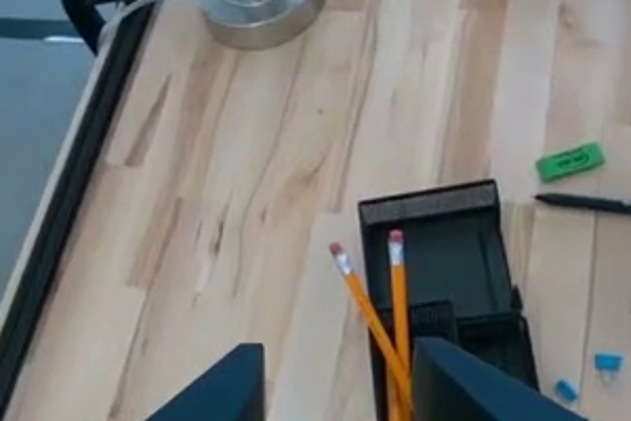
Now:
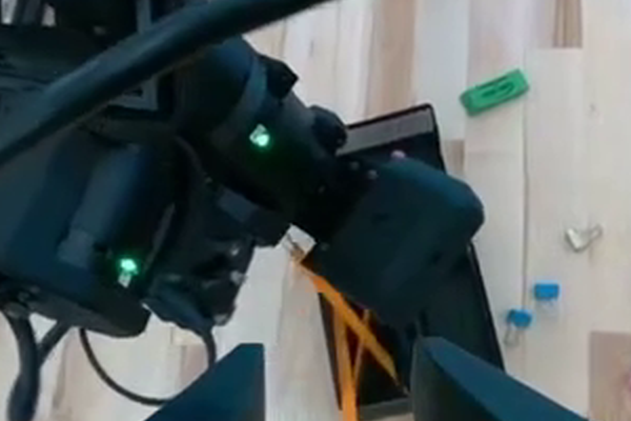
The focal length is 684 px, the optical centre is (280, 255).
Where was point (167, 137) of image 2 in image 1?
moved
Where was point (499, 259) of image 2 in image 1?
[561, 325]
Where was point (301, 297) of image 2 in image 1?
[356, 347]
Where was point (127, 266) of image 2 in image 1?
moved
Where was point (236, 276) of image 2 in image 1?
moved
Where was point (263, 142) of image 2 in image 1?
moved
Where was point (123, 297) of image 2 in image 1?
moved
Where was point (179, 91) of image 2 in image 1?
moved
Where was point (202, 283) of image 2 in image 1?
moved
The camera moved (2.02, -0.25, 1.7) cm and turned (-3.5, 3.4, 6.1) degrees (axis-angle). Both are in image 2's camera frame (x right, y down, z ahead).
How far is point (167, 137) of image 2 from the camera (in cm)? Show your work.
In image 1: it moved, so can't triangulate
Depth ≈ 22.6 cm
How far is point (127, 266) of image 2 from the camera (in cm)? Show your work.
In image 1: it moved, so can't triangulate
Depth ≈ 22.4 cm
